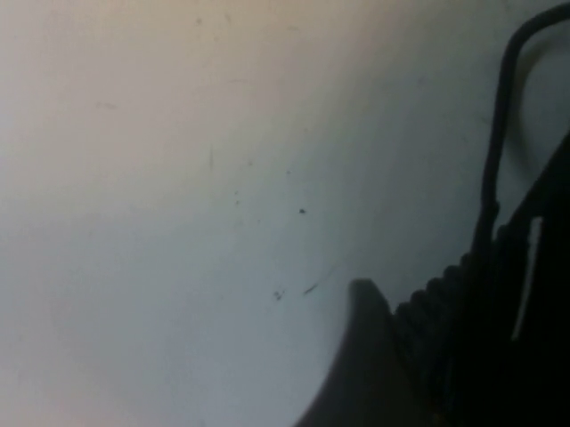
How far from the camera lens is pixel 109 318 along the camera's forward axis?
0.197 m

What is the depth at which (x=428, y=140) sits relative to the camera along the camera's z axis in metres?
0.162

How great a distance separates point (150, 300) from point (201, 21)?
9.6 centimetres

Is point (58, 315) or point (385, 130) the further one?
point (58, 315)

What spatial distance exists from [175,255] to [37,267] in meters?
0.054

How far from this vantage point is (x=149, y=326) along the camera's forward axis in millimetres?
194

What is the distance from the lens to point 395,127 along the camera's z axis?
6.42 inches

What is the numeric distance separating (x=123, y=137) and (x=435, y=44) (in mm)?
104

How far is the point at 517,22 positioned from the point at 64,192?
154 mm

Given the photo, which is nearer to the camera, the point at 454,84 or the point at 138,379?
the point at 454,84

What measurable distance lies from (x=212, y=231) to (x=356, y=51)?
2.92 inches

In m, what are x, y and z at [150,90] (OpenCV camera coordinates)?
(-0.041, -0.042, 0.176)

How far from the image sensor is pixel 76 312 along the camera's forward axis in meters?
0.199

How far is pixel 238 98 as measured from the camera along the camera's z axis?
6.72 inches

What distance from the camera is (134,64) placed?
0.576 ft

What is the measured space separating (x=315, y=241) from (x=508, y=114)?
6.9 cm

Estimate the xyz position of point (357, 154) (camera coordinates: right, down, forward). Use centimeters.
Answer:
(2.5, -2.0, 16.7)

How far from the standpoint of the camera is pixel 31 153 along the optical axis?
19.0cm

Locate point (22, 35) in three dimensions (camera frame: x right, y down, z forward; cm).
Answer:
(-8.5, -6.2, 18.1)

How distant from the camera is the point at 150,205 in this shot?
18.4cm

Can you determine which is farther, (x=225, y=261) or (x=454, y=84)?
(x=225, y=261)
